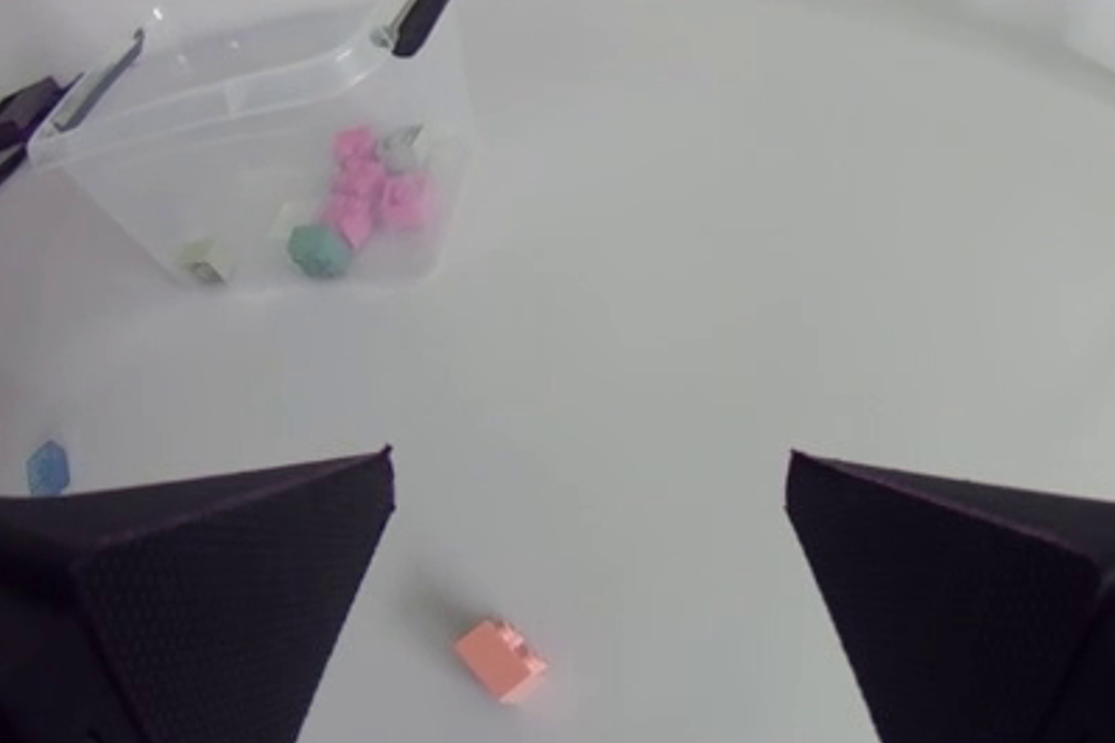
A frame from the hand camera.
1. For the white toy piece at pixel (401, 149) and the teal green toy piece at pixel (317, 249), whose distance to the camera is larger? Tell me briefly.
The more distant is the teal green toy piece.
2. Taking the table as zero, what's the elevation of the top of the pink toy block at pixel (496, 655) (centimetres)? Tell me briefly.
It reaches 3.1 centimetres.
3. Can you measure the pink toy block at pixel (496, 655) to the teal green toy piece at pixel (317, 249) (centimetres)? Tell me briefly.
Somewhere around 26.9 centimetres.
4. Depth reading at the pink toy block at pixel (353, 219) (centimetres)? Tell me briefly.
That's 35.0 centimetres.
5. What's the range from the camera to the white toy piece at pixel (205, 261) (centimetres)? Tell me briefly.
About 39.5 centimetres from the camera.
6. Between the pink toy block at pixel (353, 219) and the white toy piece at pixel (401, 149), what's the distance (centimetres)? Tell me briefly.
About 5.5 centimetres apart.
